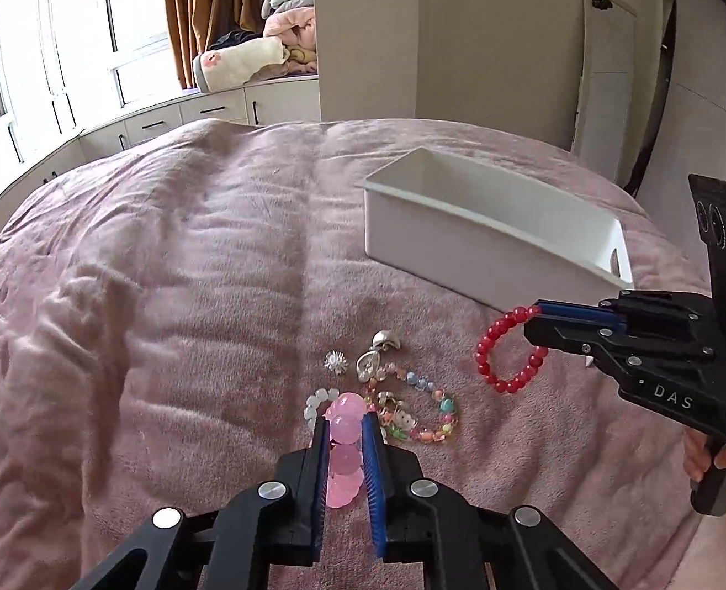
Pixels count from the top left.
Relative to the camera, pixel [601, 361] sits at a depth of 13.6 centimetres.
Of the two, pixel [102, 541] and pixel [289, 482], the farther is pixel [102, 541].
The distance from the camera to pixel [86, 511] is 15.3 centimetres.
Going straight from pixel [601, 361] to pixel [100, 320] covers 42.6 centimetres.
Going straight from pixel [86, 511] to pixel [290, 373] covers 21.6 centimetres.
The camera's distance to pixel [119, 511] comes out to 16.3 centimetres.
The z-distance from the camera to pixel [100, 320] is 28.4 centimetres.
